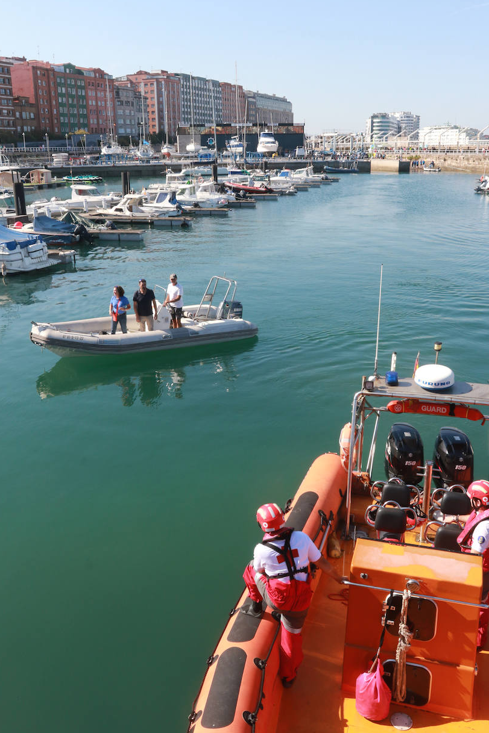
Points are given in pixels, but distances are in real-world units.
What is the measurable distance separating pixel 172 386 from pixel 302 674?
9.27 meters

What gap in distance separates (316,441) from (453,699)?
644 centimetres

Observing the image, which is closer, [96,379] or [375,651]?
[375,651]

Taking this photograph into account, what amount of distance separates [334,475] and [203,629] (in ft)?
7.35

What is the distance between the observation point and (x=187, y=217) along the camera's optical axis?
1737 inches

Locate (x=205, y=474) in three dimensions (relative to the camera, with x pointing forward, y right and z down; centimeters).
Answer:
(959, -64, 177)

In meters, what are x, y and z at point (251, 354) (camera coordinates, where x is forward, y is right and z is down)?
(15.34, 0.17, -0.32)

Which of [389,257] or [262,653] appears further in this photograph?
[389,257]

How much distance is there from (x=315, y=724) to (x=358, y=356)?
11186 mm

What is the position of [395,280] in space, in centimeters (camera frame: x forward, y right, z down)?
(2367, 611, -348)

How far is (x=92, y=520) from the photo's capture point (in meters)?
8.48

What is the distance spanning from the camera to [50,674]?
5.93 meters

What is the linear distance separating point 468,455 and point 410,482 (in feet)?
2.41

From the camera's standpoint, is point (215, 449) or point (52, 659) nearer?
point (52, 659)

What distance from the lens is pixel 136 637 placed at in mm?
6363

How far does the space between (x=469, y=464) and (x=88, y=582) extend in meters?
4.80

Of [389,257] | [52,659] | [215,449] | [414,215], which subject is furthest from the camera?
[414,215]

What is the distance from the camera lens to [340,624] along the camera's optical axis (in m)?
5.27

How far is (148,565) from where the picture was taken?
7.50 meters

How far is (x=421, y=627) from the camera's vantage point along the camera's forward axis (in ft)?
14.0

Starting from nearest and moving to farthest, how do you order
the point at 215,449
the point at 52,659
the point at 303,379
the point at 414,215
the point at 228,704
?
the point at 228,704 < the point at 52,659 < the point at 215,449 < the point at 303,379 < the point at 414,215

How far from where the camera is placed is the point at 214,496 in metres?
8.97

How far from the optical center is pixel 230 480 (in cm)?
940
